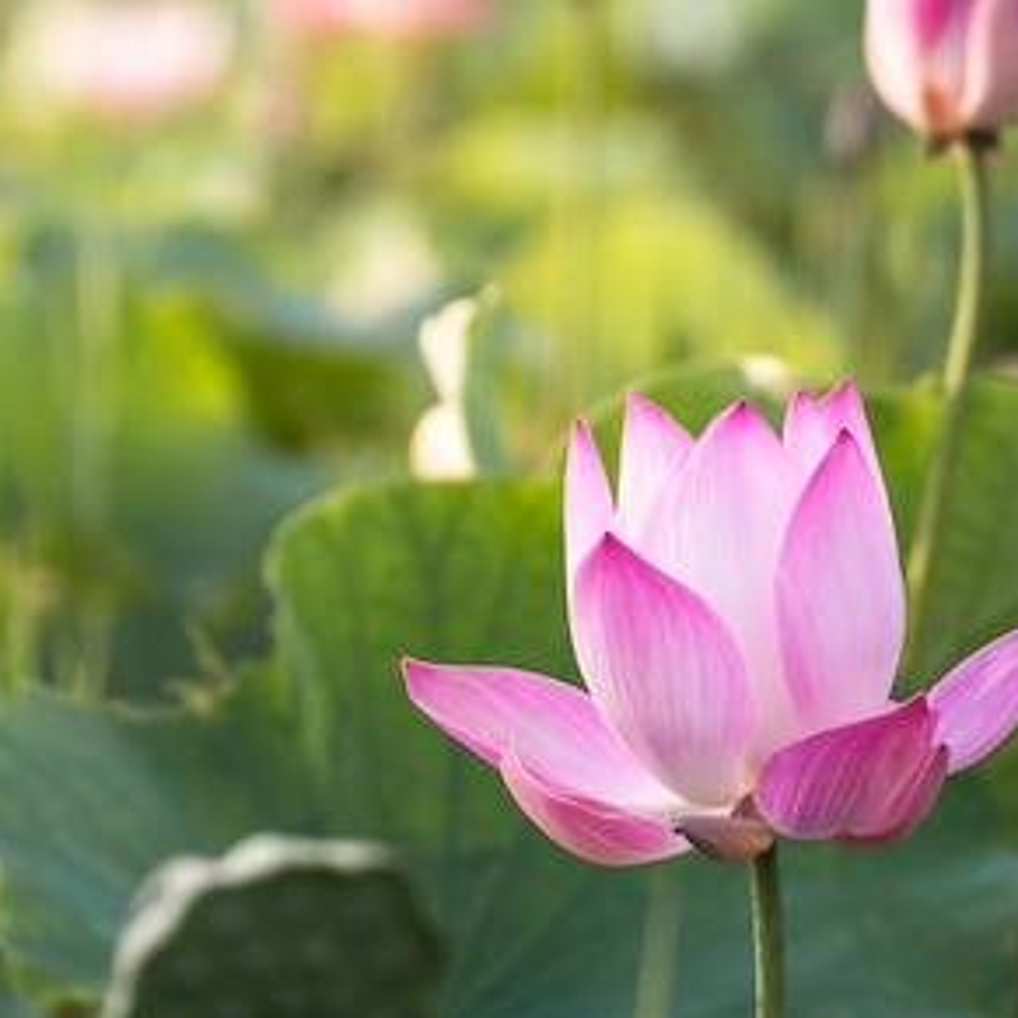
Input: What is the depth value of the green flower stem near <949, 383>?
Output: around 1.71 m
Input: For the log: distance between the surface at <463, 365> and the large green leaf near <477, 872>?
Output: around 0.19 m
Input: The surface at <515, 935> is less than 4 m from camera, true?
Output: yes
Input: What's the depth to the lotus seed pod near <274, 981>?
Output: around 1.15 m
